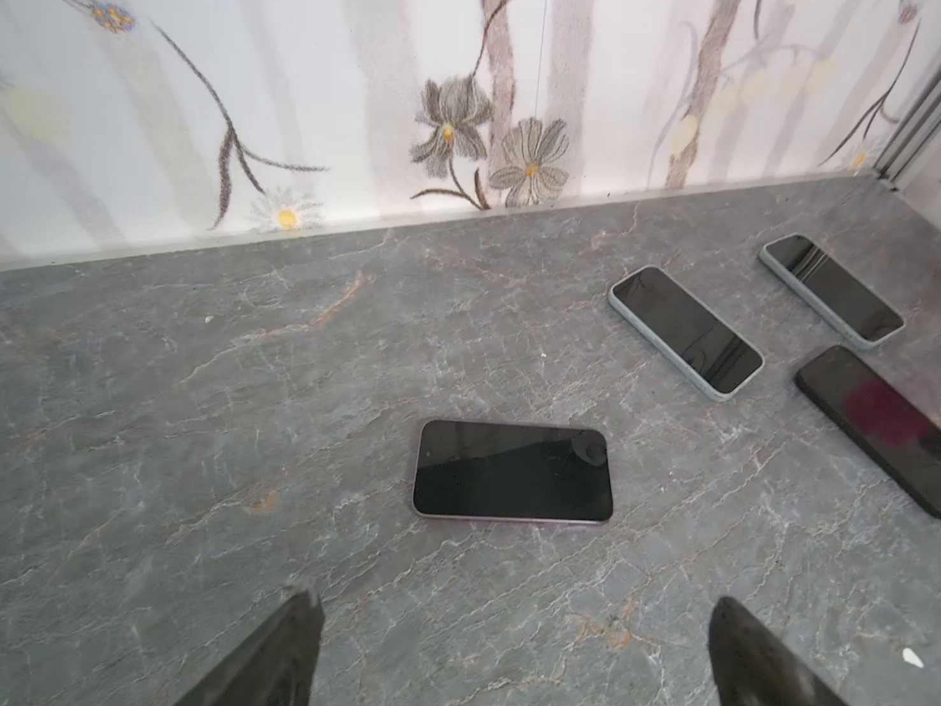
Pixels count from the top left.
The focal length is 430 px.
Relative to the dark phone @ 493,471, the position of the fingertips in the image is lower.
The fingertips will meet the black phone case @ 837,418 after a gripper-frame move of 29.0 centimetres to the right, 11.8 centimetres down and 25.5 centimetres forward.
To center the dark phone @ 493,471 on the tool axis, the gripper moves 1.2 centimetres to the left and 11.9 centimetres down.
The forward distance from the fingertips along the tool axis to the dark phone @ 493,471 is 19.2 centimetres.
